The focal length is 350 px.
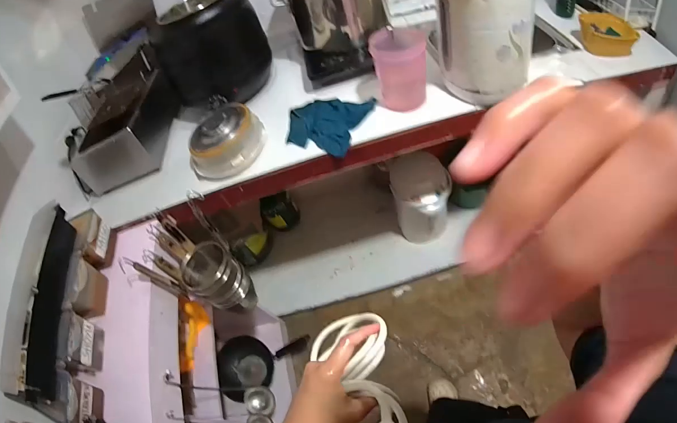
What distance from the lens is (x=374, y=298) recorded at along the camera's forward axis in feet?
4.810

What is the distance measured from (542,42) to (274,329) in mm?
1446

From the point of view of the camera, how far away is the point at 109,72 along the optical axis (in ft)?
2.533

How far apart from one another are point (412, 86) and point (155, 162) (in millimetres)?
710

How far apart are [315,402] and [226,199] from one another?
2.083ft

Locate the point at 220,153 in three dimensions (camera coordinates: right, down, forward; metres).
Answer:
(-0.272, -0.128, 0.757)

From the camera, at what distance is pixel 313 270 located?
1553mm

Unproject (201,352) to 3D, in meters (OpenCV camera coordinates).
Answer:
(-0.442, 0.454, 0.987)

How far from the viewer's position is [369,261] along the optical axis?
150.1 centimetres

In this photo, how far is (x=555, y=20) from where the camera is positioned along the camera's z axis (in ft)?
2.856

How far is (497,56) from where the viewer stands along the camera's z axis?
60.9cm

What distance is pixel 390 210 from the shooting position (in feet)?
4.899

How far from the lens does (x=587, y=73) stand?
0.695m

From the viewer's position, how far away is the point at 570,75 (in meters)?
0.698

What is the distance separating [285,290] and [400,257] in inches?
20.47

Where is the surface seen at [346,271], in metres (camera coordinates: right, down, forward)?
(0.032, 0.263, 1.501)
